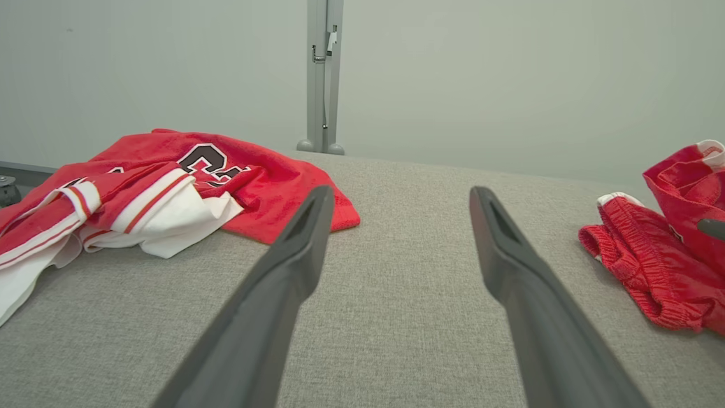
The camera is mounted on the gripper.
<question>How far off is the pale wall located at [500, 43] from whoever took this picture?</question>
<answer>605 mm</answer>
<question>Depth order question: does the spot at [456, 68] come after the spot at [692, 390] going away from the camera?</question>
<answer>yes</answer>
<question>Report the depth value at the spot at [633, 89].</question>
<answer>617 mm</answer>
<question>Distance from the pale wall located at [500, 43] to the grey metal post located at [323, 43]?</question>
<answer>341 mm</answer>
